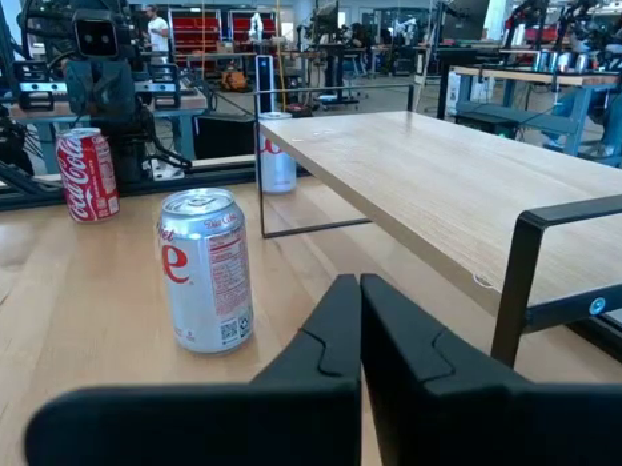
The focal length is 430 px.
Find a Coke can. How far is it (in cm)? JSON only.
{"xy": [200, 224], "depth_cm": 30.0}
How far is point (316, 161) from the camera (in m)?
0.335
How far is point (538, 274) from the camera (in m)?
0.168
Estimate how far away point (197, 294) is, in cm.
31.6
